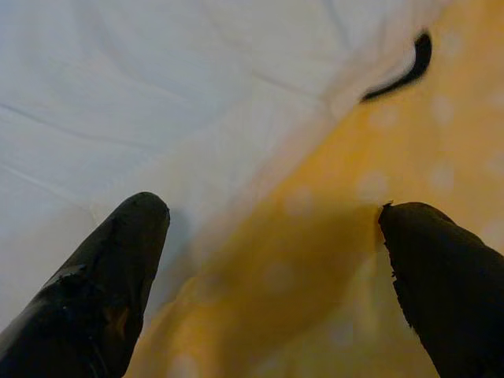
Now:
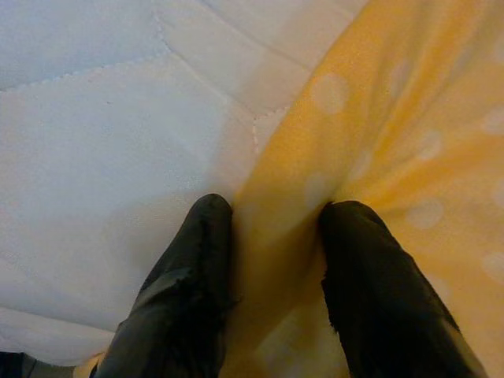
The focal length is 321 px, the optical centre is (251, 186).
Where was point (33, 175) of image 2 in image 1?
out of view
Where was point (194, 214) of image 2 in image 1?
on the gripper
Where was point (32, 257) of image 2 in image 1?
out of view
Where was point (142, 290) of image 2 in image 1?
on the gripper
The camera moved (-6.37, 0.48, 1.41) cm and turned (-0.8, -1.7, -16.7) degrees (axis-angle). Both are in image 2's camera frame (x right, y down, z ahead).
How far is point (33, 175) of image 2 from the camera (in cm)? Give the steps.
In image 1: out of view, so can't triangulate
Estimated depth ≈ 9.6 cm
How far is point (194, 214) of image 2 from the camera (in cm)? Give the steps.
In image 1: it moves with the camera, so can't triangulate
Estimated depth ≈ 8.3 cm
